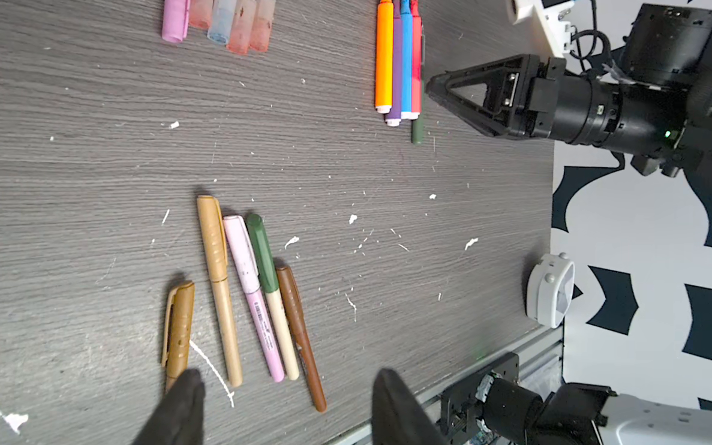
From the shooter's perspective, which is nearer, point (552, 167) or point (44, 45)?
point (44, 45)

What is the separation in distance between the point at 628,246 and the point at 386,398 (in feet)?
2.681

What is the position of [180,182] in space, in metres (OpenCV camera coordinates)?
(-0.120, -0.026, 0.259)

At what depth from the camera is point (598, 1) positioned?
76.1cm

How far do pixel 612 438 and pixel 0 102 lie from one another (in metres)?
0.593

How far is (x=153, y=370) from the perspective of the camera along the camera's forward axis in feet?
0.865

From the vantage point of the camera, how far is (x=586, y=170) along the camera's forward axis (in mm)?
804

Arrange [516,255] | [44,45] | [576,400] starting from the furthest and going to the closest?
1. [516,255]
2. [576,400]
3. [44,45]

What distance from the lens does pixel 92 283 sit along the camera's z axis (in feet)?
0.740

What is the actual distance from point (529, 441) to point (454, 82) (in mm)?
400

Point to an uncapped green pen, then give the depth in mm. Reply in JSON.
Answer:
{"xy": [418, 129], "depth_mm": 453}

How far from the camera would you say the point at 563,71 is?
0.369 m

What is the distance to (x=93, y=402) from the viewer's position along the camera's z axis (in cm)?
23.8

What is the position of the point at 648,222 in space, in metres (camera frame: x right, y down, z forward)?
(0.464, -0.009, 0.759)

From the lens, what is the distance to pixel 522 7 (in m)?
0.393

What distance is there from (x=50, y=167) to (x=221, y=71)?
0.127m

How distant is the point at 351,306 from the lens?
0.407 m

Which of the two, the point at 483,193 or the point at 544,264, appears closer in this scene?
the point at 483,193
